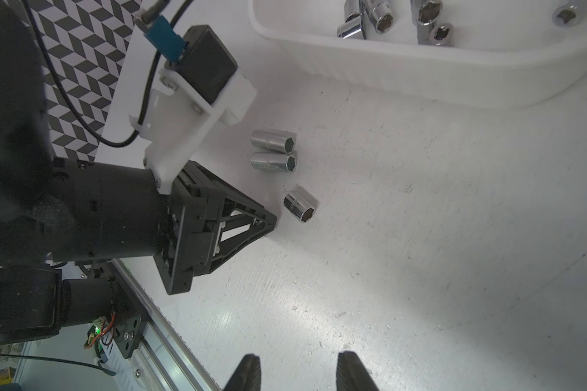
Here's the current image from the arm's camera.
Measured sideways from the fingers, the position of the white shallow plastic storage box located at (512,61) is 0.095 m right.
For the arm to point straight at the white shallow plastic storage box, its up/down shift in the gripper's own frame is 0.099 m up.
From the viewpoint of this photo, the white shallow plastic storage box is 0.102 m away.
